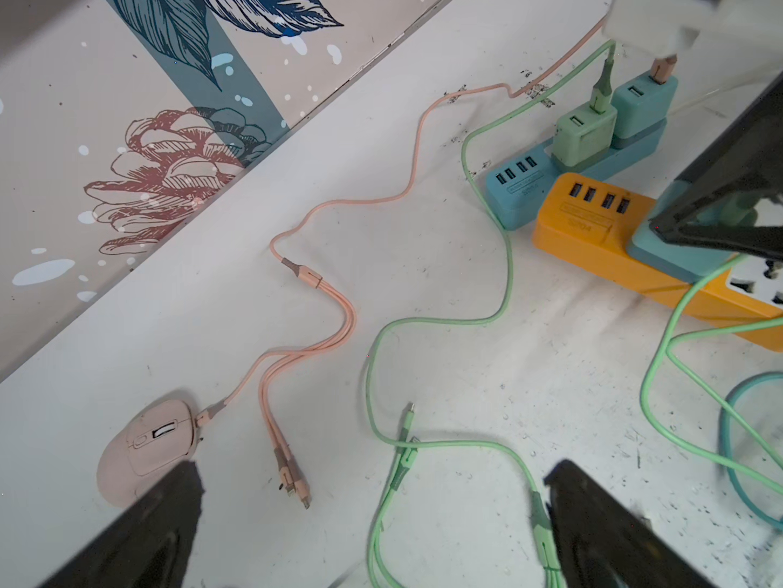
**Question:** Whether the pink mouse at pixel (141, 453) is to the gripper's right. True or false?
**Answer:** false

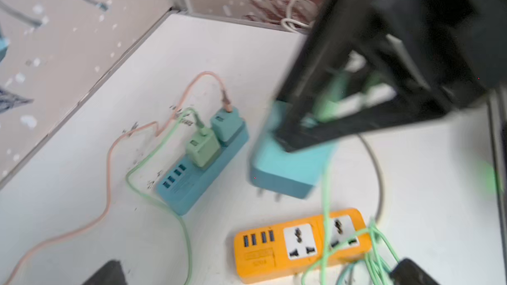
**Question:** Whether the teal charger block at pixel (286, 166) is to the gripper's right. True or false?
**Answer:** true

